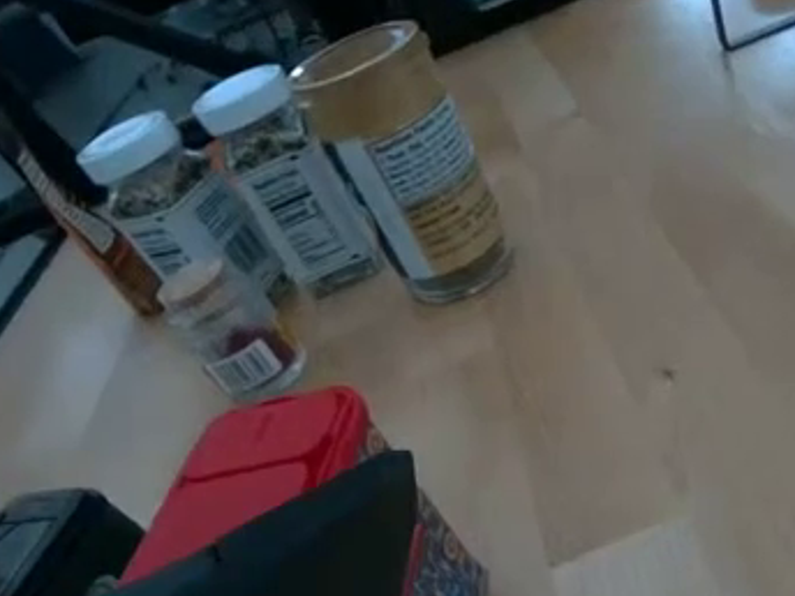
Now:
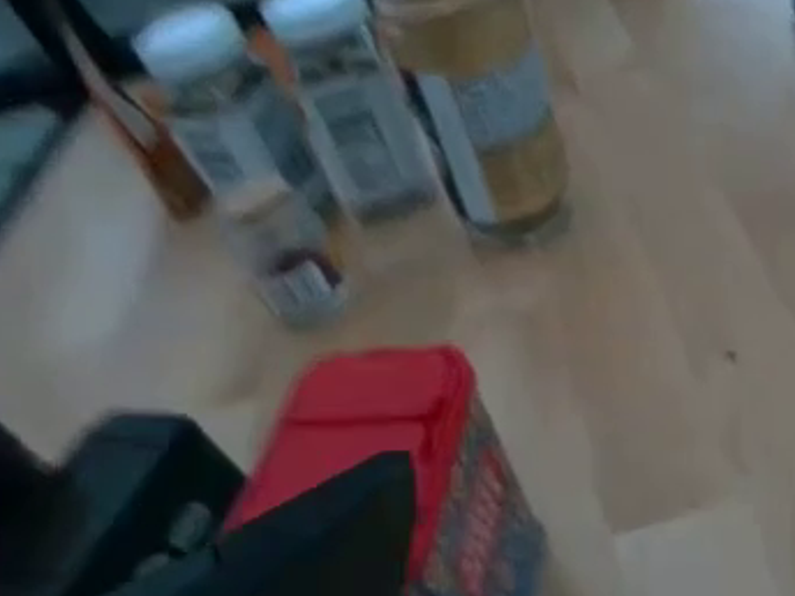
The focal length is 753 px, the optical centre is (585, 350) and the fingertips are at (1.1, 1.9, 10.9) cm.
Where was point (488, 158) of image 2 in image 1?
[413, 213]
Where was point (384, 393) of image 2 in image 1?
[273, 439]
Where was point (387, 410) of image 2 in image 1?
[274, 454]
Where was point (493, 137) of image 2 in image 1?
[416, 193]
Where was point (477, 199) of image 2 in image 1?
[411, 257]
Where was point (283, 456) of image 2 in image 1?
[173, 511]
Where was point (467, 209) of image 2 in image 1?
[406, 268]
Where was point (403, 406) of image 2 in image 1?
[290, 449]
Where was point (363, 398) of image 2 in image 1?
[255, 446]
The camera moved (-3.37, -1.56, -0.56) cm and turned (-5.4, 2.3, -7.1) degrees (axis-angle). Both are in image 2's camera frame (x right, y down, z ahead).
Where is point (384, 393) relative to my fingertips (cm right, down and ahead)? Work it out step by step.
In image 1: (273, 439)
Lens distortion: small
Corrected for the turn = (273, 439) rotated by (5.4, -2.3, 7.1) degrees = (234, 327)
Disparity in x = 234 − 384 = -150 px
Pixels from centre = 234 − 585 = -351 px
Depth = (focal length × move right − pixels from centre × move ahead) / disparity = (753 × (-3.37) − (-351) × (-0.56)) / (-150) = (-2537.61 − 196.56) / (-150) = -2734.17 / (-150) = 18.2 cm
Right of the camera = (x − centre x) × depth / focal length = (384 − 585) × 18.2 / 753 = -4.9 cm
Down from the camera = (y − centre y) × depth / focal length = (393 − 350) × 18.2 / 753 = 1.0 cm
From the fingertips = (right, down, depth) − fingertips = (-4.9, 1.0, 18.2) − (1.1, 1.9, 10.9) = (-6.0, -0.9, 7.3) cm
Is that point where the fingertips would close? no
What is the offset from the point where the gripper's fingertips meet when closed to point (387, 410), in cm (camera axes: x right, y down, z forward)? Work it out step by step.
In image 1: (274, 454)
Lens distortion: small
Corrected for the turn = (274, 454) rotated by (5.4, -2.3, 7.1) degrees = (234, 342)
Disparity in x = 234 − 387 = -153 px
Pixels from centre = 234 − 585 = -351 px
Depth = (focal length × move right − pixels from centre × move ahead) / disparity = (753 × (-3.37) − (-351) × (-0.56)) / (-153) = (-2537.61 − 196.56) / (-153) = -2734.17 / (-153) = 17.9 cm
Right of the camera = (x − centre x) × depth / focal length = (387 − 585) × 17.9 / 753 = -4.7 cm
Down from the camera = (y − centre y) × depth / focal length = (410 − 350) × 17.9 / 753 = 1.4 cm
From the fingertips = (right, down, depth) − fingertips = (-4.7, 1.4, 17.9) − (1.1, 1.9, 10.9) = (-5.8, -0.5, 7.0) cm
Is that point where the fingertips would close? no
